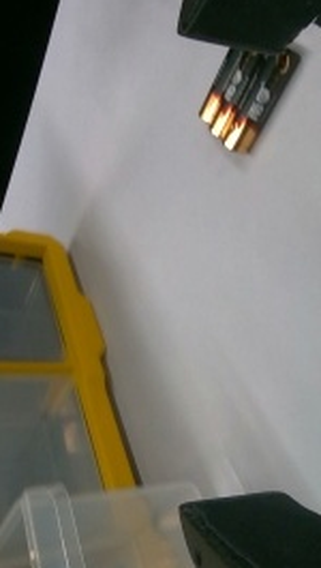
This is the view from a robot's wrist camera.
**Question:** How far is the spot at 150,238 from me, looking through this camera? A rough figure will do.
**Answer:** 31 cm

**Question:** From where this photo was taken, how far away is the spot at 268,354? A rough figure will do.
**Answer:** 21 cm

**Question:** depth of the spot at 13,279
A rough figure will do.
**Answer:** 37 cm

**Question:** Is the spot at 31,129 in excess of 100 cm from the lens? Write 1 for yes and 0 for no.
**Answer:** 0

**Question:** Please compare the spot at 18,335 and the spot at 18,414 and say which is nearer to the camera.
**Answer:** the spot at 18,414

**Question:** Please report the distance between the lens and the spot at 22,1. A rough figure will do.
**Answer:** 71 cm

